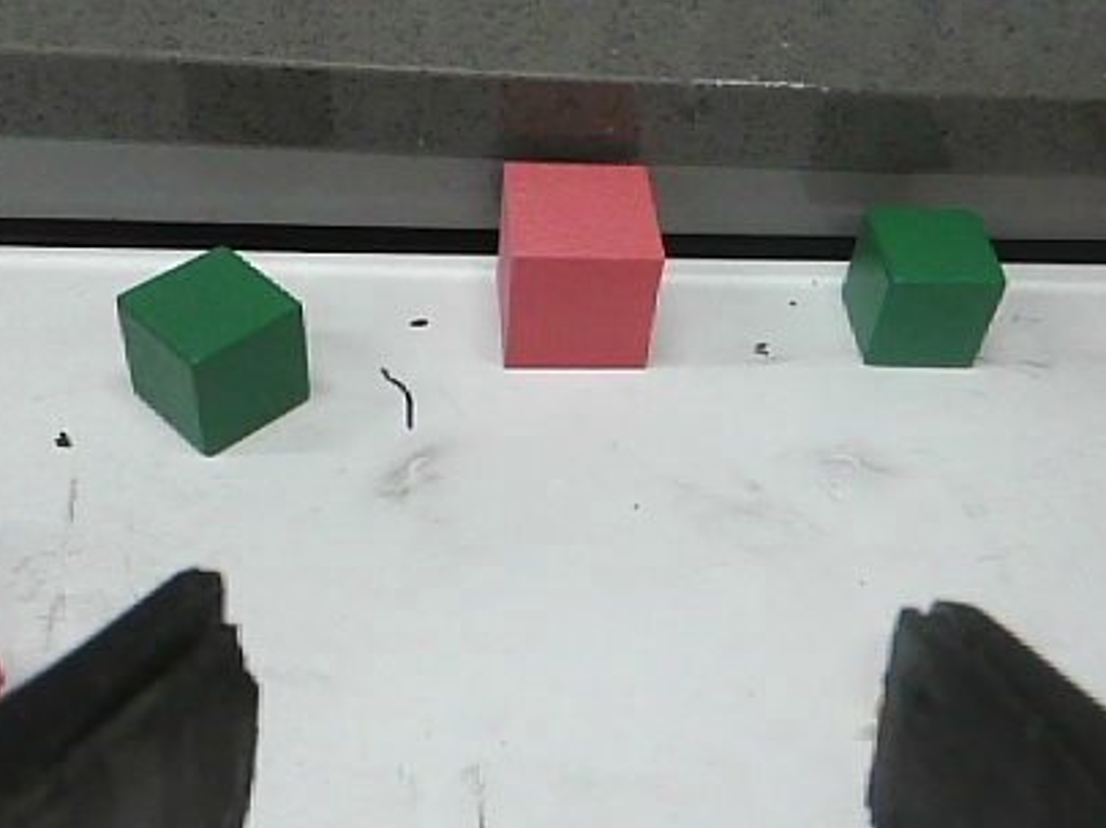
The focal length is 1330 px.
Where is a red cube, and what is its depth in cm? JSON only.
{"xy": [581, 246], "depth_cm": 51.0}
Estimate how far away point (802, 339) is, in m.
0.58
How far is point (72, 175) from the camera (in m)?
0.55
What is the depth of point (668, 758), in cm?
42.6
